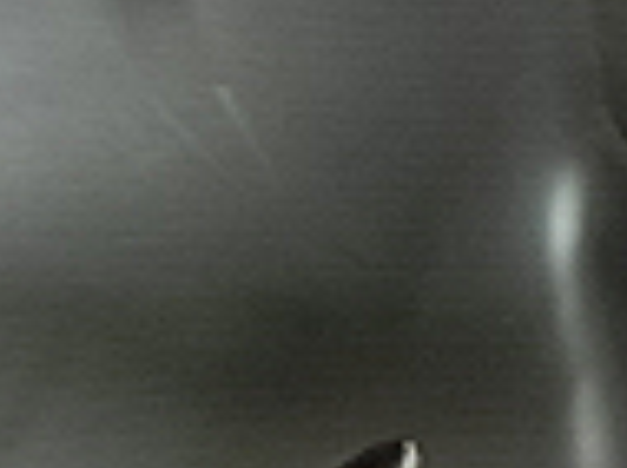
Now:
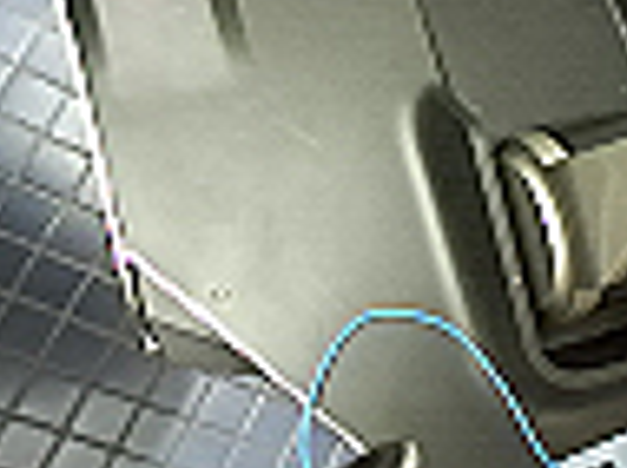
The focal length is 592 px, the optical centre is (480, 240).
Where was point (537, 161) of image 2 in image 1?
out of view
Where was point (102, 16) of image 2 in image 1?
out of view
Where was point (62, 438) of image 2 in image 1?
out of view
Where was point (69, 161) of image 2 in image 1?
out of view
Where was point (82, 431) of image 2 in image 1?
out of view
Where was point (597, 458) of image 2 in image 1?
out of view
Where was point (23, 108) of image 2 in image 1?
out of view
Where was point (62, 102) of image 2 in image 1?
out of view
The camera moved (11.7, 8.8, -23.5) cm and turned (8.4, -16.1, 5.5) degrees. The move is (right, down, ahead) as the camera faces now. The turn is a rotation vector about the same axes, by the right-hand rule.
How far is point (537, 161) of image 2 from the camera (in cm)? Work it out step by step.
In image 1: out of view, so can't triangulate
Depth: about 34.6 cm
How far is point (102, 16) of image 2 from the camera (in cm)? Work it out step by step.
In image 1: out of view, so can't triangulate
Depth: about 36.7 cm
